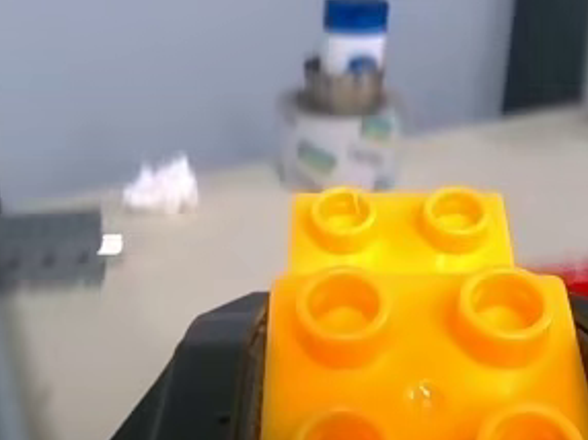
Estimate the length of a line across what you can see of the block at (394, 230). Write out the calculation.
Actual span ≈ 2.8 cm
Endpoints: (290, 230), (506, 230)
Apparent span = 506 − 290 = 216 px
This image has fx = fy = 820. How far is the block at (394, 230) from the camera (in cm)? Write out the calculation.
Distance = focal length × actual span / apparent span = 820 × 2.8 / 216 = 10.6 cm
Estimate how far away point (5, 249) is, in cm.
44.4
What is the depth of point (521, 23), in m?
1.05
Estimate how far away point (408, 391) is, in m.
0.08
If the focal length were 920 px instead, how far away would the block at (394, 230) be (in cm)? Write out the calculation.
Distance = focal length × actual span / apparent span = 920 × 2.8 / 216 = 11.9 cm
